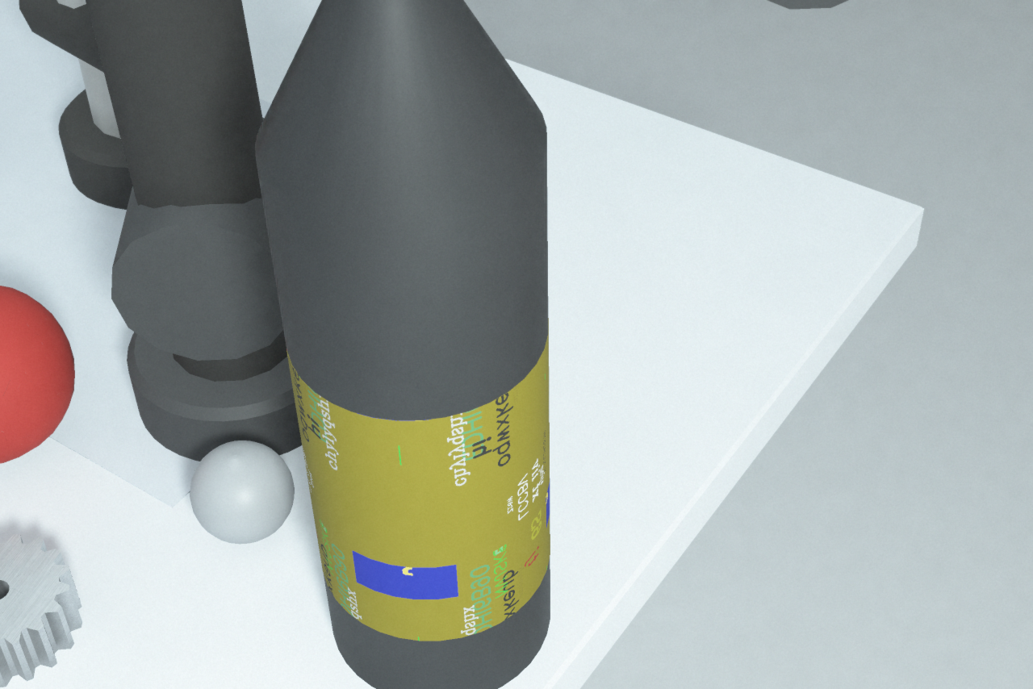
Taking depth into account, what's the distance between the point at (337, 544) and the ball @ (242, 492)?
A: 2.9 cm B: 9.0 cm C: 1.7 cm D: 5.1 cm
B

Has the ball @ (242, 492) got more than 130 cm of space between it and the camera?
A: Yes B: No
B

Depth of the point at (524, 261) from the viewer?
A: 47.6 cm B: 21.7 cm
A

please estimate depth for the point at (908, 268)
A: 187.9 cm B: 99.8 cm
A

